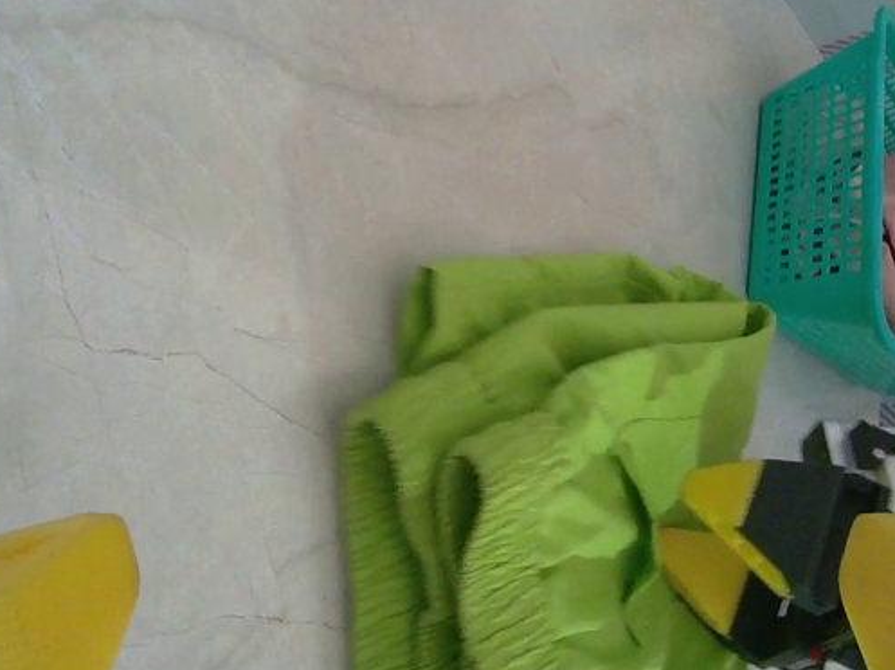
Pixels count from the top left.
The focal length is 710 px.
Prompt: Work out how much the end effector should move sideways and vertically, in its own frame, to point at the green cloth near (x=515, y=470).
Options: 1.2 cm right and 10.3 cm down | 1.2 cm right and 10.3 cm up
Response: 1.2 cm right and 10.3 cm down

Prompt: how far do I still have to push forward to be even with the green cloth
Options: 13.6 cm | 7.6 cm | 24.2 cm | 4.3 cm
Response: 13.6 cm

